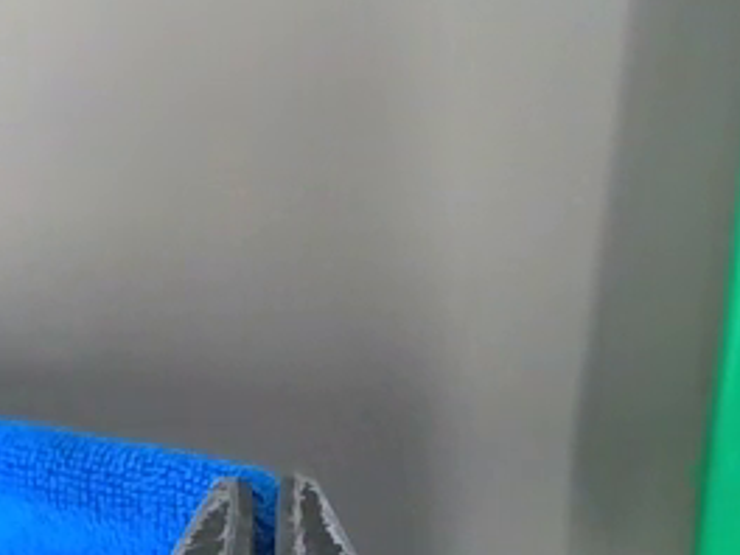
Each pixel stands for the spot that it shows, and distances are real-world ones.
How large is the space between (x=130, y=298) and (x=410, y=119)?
7.3cm

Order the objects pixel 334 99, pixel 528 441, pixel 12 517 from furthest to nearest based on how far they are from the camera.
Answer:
pixel 334 99
pixel 528 441
pixel 12 517

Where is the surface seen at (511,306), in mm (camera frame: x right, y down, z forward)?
(29, 6, 230)

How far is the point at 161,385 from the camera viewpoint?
23.6 cm

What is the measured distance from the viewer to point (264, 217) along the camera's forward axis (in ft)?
0.791

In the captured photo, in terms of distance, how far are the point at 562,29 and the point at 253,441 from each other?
110 mm

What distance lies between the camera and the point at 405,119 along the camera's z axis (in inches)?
9.51

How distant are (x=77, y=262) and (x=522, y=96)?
104 mm

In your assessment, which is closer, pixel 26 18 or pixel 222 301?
pixel 222 301

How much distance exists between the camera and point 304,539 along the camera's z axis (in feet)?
0.379

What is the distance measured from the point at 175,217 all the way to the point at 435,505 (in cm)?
8.5

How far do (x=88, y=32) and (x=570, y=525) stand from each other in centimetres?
15.4

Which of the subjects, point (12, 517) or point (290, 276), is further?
point (290, 276)

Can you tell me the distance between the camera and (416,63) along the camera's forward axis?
244 mm

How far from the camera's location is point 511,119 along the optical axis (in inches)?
9.39

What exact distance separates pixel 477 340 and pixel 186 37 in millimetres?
96

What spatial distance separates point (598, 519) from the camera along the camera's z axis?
8.63 inches

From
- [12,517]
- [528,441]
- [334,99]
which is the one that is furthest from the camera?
[334,99]

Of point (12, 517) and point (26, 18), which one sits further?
point (26, 18)

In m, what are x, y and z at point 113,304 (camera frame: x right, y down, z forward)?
(-0.057, 0.006, 0.241)

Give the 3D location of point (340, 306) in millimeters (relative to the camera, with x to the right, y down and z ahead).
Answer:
(-7, 7, 235)

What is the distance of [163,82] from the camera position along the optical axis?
251mm

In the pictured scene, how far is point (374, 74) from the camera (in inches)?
9.63
